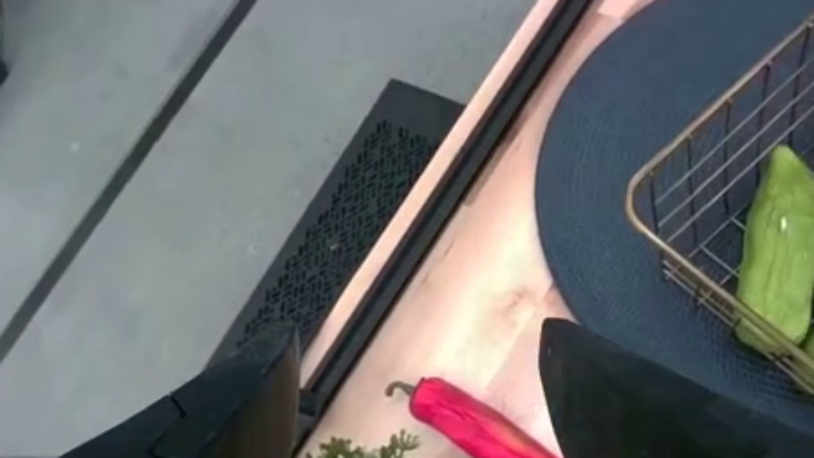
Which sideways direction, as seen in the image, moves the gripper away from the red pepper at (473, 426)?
Left.
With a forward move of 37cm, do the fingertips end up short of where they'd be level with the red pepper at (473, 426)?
Nope.
